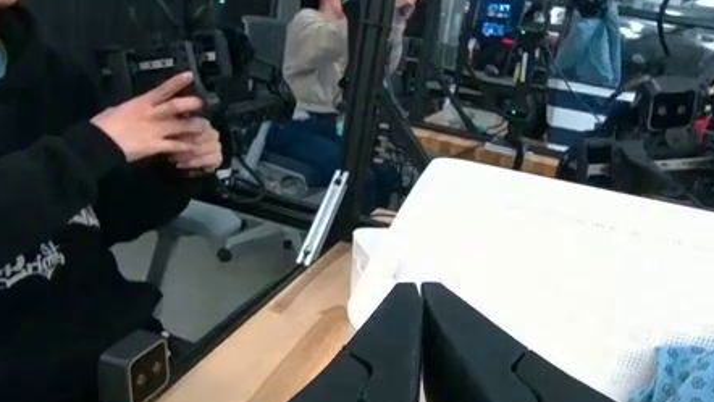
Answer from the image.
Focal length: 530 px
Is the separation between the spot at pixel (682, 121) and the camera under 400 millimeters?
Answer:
No.
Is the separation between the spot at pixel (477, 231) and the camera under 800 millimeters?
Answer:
Yes.
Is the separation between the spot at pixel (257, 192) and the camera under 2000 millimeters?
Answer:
Yes.
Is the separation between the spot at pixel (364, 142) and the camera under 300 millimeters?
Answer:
No.
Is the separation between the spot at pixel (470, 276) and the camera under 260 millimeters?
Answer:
No.
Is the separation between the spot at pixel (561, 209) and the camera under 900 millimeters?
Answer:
Yes.
